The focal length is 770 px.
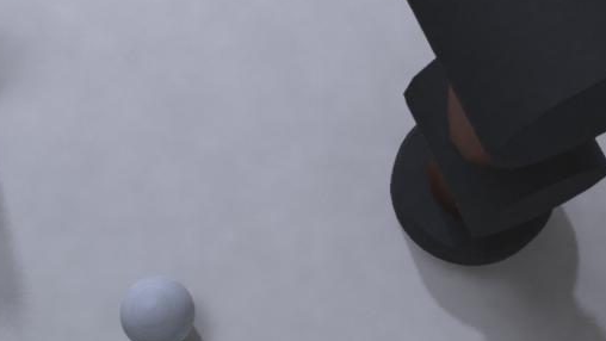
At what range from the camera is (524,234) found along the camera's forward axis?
23.36 inches

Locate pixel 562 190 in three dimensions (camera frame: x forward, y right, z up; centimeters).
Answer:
(49.2, 16.7, -1.3)

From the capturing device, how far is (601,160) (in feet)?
1.58

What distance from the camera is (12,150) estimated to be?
0.66 m

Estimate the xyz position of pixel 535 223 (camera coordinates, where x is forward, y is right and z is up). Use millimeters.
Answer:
(596, 182, -42)

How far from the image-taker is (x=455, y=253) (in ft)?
1.94

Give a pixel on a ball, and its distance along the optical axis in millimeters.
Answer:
(158, 312), 556 millimeters

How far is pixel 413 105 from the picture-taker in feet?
1.73

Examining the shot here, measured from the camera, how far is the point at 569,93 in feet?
0.98

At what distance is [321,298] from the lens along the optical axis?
61.4 cm

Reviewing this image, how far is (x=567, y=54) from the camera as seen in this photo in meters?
0.30
